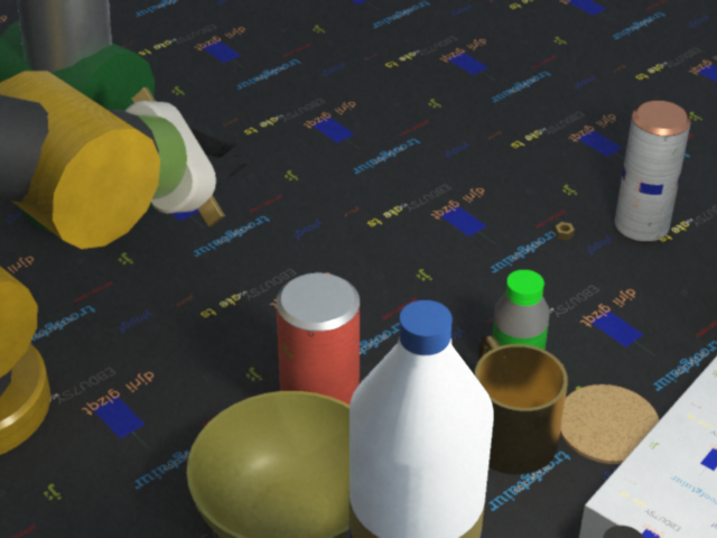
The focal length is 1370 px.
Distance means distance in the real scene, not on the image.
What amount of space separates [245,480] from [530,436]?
22.7cm

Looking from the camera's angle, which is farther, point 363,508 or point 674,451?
point 674,451

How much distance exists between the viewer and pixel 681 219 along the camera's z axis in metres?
1.34

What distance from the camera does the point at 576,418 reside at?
1139 millimetres

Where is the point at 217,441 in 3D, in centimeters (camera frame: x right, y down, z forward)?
(-11.0, 13.5, 107.1)

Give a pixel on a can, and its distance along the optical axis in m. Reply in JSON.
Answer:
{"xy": [651, 170], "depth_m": 1.255}

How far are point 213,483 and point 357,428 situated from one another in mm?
273

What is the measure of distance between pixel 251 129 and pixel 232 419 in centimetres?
46.0

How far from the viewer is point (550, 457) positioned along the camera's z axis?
110.4 centimetres

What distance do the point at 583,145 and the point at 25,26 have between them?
1.908 feet

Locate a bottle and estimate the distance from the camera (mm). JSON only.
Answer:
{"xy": [419, 437], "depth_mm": 799}

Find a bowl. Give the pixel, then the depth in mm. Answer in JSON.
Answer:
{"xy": [275, 467], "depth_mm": 1094}

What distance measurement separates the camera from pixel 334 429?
1.09 metres

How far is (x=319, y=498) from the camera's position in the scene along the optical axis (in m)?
1.07

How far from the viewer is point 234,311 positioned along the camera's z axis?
1.24 meters

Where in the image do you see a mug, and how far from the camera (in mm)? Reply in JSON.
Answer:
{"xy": [522, 387], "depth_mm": 1131}

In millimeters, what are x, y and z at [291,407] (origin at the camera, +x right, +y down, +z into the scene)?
(-53, 111, 1092)

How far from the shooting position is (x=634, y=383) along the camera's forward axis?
46.24 inches

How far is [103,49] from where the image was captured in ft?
4.05
